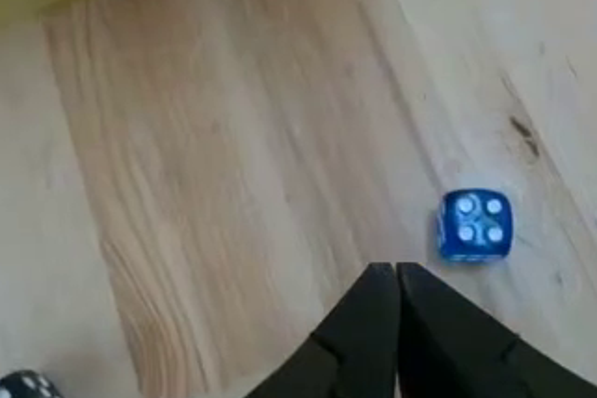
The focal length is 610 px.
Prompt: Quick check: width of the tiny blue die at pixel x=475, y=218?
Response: 1.5 cm

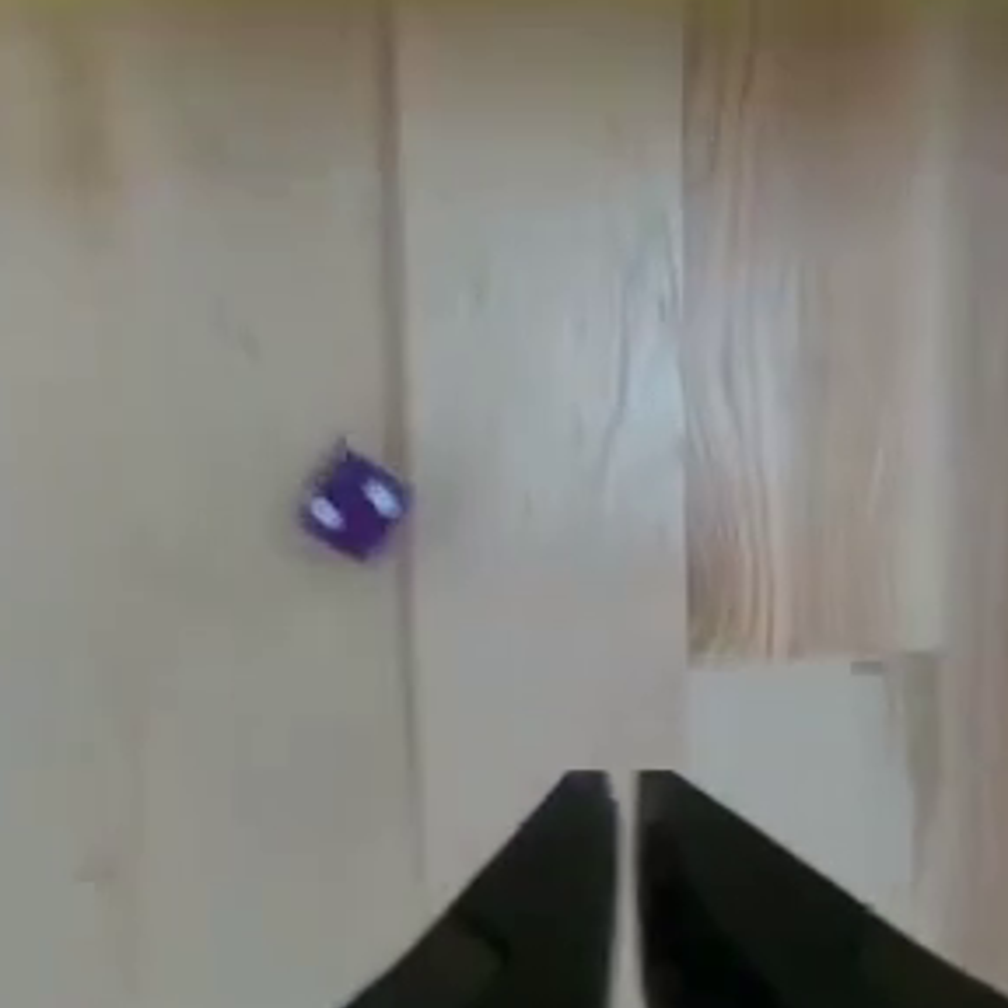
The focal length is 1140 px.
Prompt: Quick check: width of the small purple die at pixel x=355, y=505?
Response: 1.3 cm

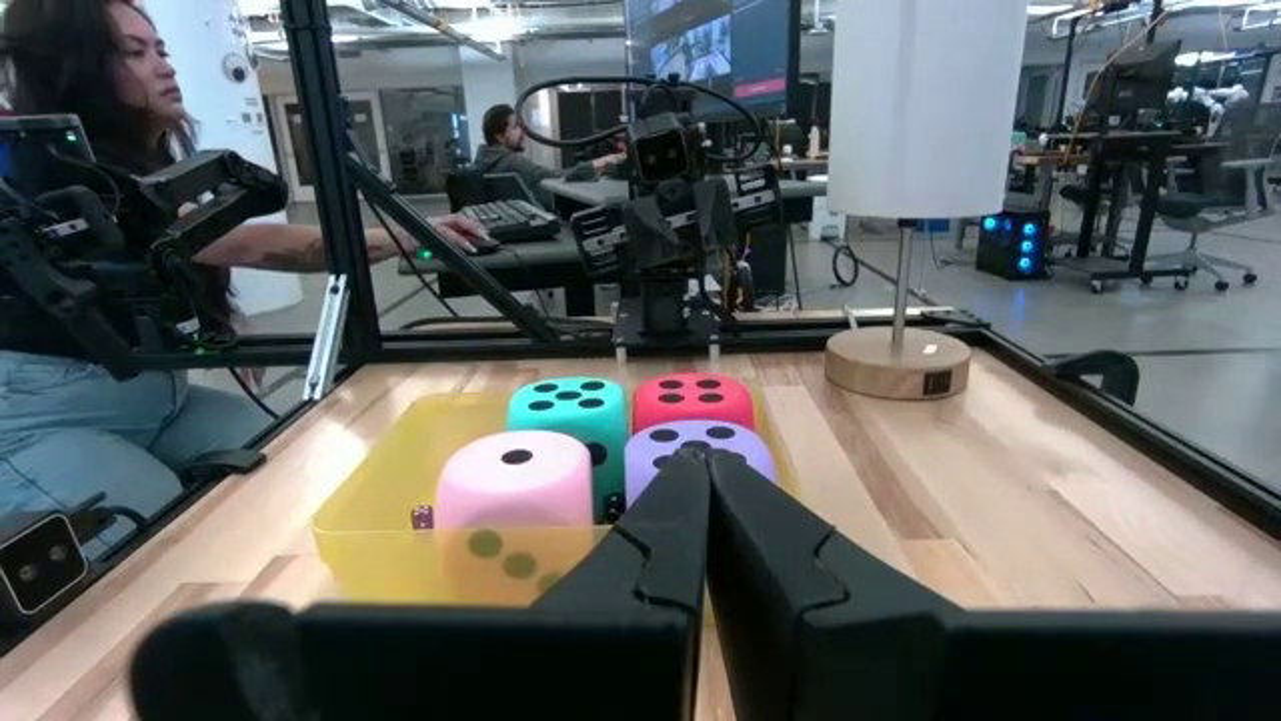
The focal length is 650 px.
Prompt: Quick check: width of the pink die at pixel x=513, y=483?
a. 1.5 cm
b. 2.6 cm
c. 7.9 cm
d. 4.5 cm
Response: c

